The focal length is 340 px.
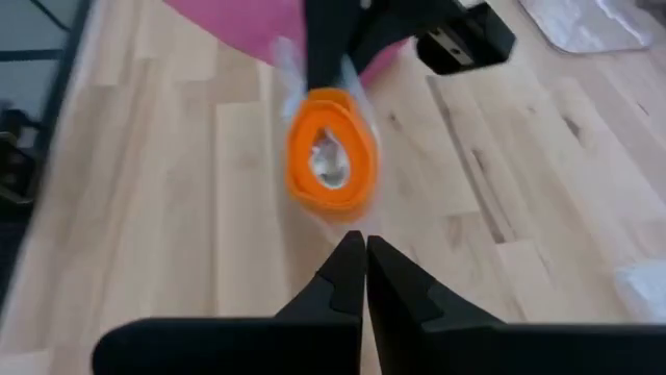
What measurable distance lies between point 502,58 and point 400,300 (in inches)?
7.36

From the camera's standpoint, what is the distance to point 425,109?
34.5 centimetres

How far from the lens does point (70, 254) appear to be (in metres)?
0.250

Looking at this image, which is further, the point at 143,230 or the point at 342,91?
the point at 143,230

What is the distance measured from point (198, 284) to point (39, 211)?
14.6cm

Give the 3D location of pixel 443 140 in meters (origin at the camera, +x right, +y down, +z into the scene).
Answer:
(0.106, -0.047, 0.327)

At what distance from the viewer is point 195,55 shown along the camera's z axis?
0.361 metres

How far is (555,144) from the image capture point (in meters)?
0.334

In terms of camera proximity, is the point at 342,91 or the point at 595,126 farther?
the point at 595,126

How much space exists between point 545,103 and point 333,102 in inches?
12.41

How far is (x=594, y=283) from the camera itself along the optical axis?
0.867ft

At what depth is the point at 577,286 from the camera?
262 mm

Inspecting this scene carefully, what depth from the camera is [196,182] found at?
28.7cm

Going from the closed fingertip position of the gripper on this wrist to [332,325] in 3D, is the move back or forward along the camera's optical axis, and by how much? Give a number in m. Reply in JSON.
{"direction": "back", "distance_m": 0.074}

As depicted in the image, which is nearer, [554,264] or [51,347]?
[51,347]

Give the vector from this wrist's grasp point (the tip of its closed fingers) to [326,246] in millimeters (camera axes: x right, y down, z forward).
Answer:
(-18, 27, 157)

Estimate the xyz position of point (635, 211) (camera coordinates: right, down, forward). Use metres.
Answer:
(0.270, 0.021, 0.300)

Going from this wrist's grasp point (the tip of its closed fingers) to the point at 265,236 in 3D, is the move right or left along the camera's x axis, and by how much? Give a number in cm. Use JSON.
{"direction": "left", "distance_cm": 6.5}

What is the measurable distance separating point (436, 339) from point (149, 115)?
34.0 centimetres

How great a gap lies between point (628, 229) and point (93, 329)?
0.428 m

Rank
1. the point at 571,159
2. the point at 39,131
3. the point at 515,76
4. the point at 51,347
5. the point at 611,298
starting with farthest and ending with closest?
1. the point at 515,76
2. the point at 571,159
3. the point at 39,131
4. the point at 611,298
5. the point at 51,347

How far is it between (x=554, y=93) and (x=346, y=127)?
33.2cm

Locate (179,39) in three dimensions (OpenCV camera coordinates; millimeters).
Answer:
(-173, -166, 372)

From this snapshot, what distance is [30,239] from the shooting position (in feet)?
0.831

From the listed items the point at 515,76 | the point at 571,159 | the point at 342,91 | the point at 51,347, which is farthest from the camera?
the point at 515,76

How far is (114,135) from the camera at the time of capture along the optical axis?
0.304 m

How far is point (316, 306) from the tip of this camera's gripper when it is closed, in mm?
50
